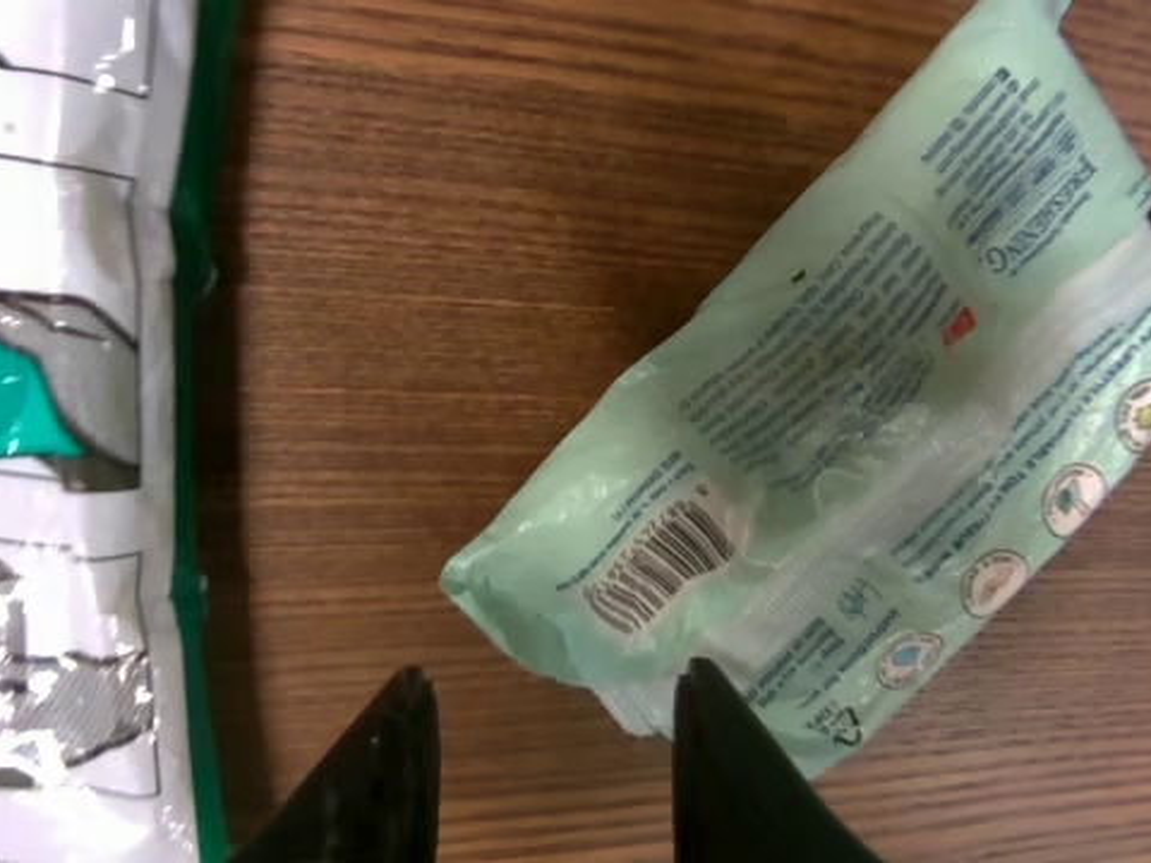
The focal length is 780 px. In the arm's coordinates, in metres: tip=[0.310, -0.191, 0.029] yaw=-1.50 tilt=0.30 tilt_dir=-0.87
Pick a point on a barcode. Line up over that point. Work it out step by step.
Barcode: pixel (682, 550)
Spot straight below the gripper: (512, 613)
Error right in the picture ≈ 0.026 m
Error up in the picture ≈ 0.009 m
Picture right, in the arm's axes = (cos(yaw), sin(yaw)) = (cos(-1.50), sin(-1.50)) = (0.071, -0.997)
Picture up, in the arm's axes = (-sin(yaw), cos(yaw)) = (0.997, 0.071)
Move = error right × picture right + error up × picture up = 0.026 × (0.071, -0.997) + 0.009 × (0.997, 0.071) = (0.011, -0.025) m
New position = tip + move = (0.310, -0.191) + (0.011, -0.025) = (0.321, -0.216) m
Length of the move = √(0.011² + (-0.025)²) = 0.027 m
Lined up to begin with (within 0.02 m)? 0.027 ≥ 0.02, so no
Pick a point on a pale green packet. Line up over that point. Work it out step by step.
Pale green packet: pixel (835, 468)
Spot straight below the gripper: (512, 613)
Error right in the picture ≈ 0.050 m
Error up in the picture ≈ 0.021 m
Picture right, in the arm's axes = (cos(yaw), sin(yaw)) = (cos(-1.50), sin(-1.50)) = (0.071, -0.997)
Picture up, in the arm's axes = (-sin(yaw), cos(yaw)) = (0.997, 0.071)
Move = error right × picture right + error up × picture up = 0.050 × (0.071, -0.997) + 0.021 × (0.997, 0.071) = (0.024, -0.048) m
New position = tip + move = (0.310, -0.191) + (0.024, -0.048) = (0.334, -0.239) m
Length of the move = √(0.024² + (-0.048)²) = 0.054 m
Lined up to begin with (within 0.02 m)? 0.054 ≥ 0.02, so no
